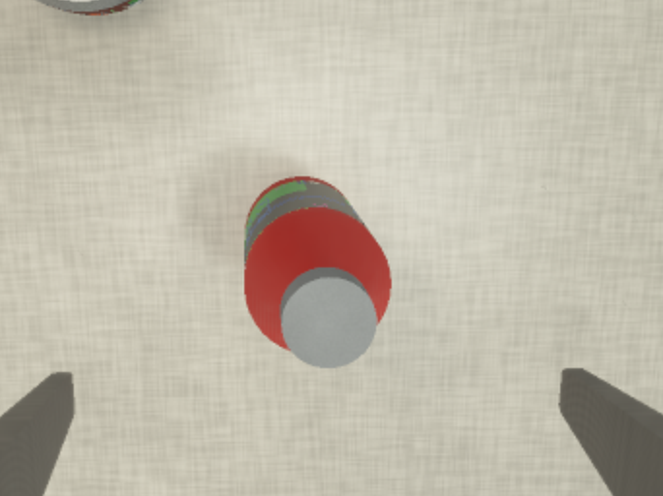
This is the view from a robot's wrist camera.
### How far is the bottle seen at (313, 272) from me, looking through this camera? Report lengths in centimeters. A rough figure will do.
26 cm

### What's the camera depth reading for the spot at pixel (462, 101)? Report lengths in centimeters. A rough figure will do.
38 cm

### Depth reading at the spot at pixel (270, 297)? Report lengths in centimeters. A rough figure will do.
27 cm

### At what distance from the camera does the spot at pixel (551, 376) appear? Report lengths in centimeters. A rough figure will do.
42 cm

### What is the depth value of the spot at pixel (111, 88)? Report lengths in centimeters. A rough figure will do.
36 cm

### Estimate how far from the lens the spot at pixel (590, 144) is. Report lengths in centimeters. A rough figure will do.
39 cm

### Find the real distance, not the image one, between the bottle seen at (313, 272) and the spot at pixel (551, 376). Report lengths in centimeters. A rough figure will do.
21 cm

